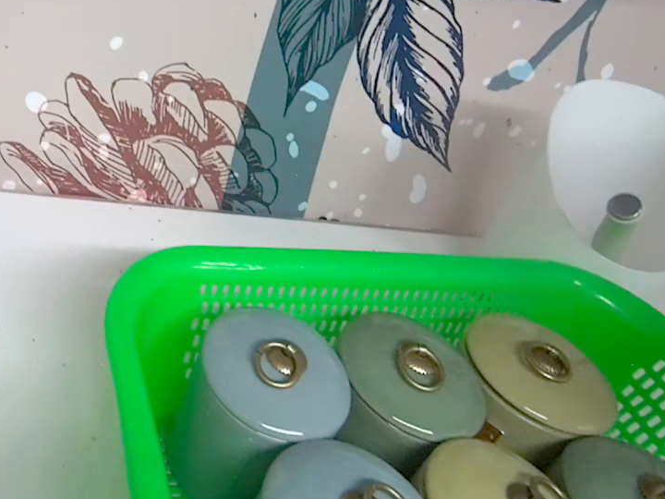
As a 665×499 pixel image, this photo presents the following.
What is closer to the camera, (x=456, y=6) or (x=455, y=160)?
(x=456, y=6)

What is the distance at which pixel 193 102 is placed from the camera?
20.78 inches

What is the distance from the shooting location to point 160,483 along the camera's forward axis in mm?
253

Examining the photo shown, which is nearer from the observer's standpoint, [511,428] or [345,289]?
[511,428]

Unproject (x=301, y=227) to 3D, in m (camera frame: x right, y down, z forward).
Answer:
(-0.032, -0.019, 0.602)

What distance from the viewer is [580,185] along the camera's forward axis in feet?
1.79

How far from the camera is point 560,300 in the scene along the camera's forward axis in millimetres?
490

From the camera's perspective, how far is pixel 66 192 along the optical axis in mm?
524

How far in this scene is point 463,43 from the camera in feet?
2.01

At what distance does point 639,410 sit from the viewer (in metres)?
0.49

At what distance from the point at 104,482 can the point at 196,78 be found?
31.7 cm

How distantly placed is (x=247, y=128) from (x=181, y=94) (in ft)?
0.23

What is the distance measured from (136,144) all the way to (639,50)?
18.48 inches

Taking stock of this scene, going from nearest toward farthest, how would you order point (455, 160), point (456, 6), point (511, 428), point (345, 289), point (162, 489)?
point (162, 489), point (511, 428), point (345, 289), point (456, 6), point (455, 160)

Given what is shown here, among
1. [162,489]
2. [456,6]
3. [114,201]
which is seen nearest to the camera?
[162,489]

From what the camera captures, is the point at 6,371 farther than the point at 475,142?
No

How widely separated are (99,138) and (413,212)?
1.092 feet

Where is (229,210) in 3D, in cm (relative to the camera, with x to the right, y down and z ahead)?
(-9.8, -3.5, 60.0)

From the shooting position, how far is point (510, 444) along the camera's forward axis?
39.2cm

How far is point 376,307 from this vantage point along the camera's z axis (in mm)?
434

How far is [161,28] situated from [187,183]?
0.14m

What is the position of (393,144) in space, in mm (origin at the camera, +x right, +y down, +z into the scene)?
(50, -93, 641)

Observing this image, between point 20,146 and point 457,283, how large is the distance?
1.142 feet
